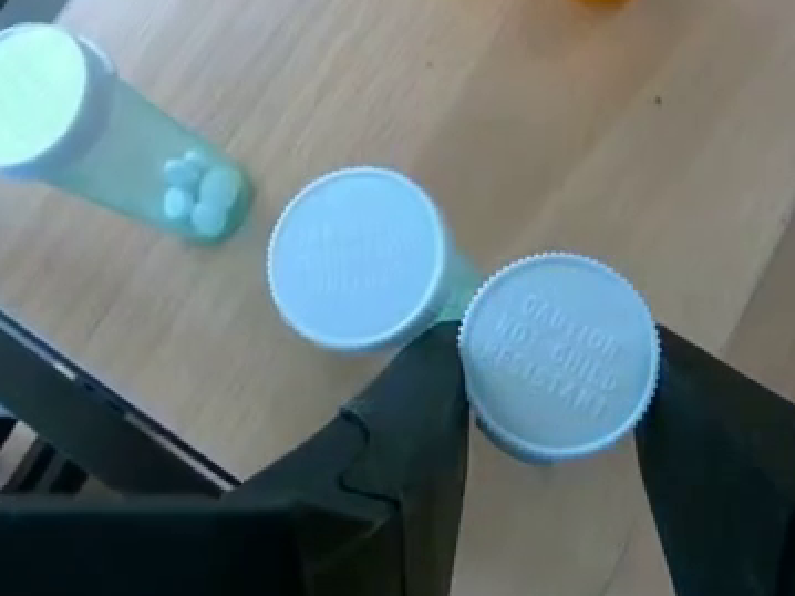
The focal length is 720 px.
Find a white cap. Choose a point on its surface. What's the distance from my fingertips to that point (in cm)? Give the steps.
Where the fingertips would meet: pixel (563, 359), depth ≈ 11.0 cm
White cap: pixel (559, 340), depth ≈ 9.3 cm
Ahead = object depth − fingertip depth = 9.3 − 11.0 = -1.7 cm
Right of the fingertips ≈ -0.2 cm
Down from the fingertips ≈ -0.5 cm
Straight-line distance = √(ahead² + right² + down²) = √((-1.7)² + (-0.2)² + (-0.5)²) = 1.8 cm
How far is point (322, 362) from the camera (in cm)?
16.1
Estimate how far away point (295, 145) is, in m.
0.17
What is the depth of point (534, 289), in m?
0.10
